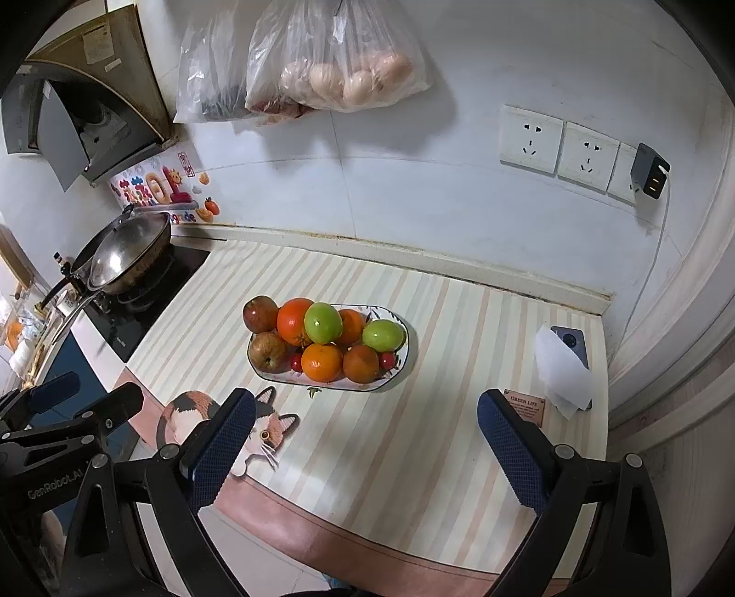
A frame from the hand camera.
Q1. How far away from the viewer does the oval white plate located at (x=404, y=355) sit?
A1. roughly 421 millimeters

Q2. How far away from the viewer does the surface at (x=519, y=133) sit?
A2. roughly 286 millimeters

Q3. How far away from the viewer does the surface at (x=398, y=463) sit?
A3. roughly 347 millimeters

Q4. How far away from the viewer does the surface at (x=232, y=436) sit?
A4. roughly 89 millimeters

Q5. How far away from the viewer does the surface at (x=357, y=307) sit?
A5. roughly 494 millimeters

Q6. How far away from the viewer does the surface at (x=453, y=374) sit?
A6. roughly 418 millimeters

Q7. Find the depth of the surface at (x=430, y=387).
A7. roughly 412 millimeters

